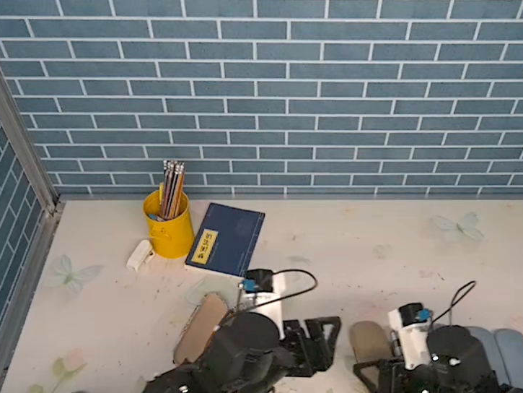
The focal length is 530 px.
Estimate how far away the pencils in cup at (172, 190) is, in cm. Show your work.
Physical size ≈ 12.5 cm
Edge pixels: (171, 220), (174, 159)
Apparent size = √((174 − 171)² + (220 − 159)²) = 61 px
Depth = focal length × physical size ÷ apparent size = 530 × 12.5 ÷ 61 = 108.6 cm
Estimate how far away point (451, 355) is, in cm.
65.2
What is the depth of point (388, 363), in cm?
75.3
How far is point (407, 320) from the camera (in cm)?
77.0
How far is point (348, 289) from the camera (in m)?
1.082
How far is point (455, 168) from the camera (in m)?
1.206
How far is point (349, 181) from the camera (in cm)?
124.4
